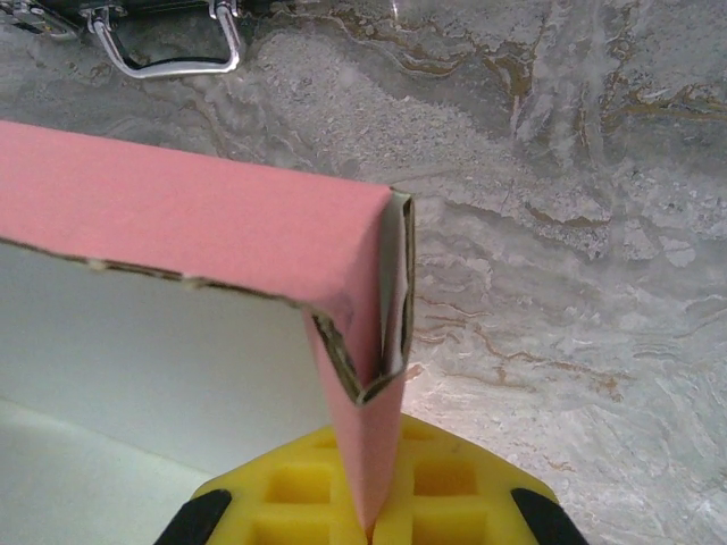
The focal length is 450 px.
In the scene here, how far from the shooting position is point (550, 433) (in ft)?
0.738

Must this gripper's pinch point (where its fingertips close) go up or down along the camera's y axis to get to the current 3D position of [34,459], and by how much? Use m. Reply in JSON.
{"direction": "down", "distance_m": 0.035}

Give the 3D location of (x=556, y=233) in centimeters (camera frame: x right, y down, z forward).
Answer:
(9.7, -2.0, 22.4)

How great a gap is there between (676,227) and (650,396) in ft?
0.268

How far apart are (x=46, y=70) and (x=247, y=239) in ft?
1.292

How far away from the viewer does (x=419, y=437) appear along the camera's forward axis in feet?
0.263

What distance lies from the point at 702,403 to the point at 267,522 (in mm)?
225

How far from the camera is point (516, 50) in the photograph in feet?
0.757

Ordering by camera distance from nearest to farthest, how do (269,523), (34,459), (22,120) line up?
1. (269,523)
2. (34,459)
3. (22,120)

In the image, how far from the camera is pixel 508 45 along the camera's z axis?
232 mm

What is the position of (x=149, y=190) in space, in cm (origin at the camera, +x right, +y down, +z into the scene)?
(-3.5, -1.3, 7.1)

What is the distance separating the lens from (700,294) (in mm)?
204

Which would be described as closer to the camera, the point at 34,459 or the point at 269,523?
the point at 269,523

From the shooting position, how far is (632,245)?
8.40 inches

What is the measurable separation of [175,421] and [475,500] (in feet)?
0.368

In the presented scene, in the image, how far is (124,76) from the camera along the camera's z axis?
1.035ft

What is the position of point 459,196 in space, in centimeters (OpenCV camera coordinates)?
(5.1, -4.1, 24.0)

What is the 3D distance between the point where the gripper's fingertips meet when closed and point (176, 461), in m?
0.097

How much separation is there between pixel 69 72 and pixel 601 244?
15.16 inches

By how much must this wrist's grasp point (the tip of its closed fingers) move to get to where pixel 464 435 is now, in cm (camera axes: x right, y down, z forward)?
(5.2, 5.2, 14.6)

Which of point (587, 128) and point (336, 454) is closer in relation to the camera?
point (336, 454)

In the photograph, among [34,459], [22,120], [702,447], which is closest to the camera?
[34,459]

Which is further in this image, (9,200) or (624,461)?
(624,461)

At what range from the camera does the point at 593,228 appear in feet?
0.718

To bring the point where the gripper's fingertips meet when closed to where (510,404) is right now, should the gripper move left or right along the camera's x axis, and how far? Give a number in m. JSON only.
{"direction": "right", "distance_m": 0.075}

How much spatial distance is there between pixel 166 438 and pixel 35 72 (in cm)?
34.7

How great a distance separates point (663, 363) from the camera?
209 millimetres
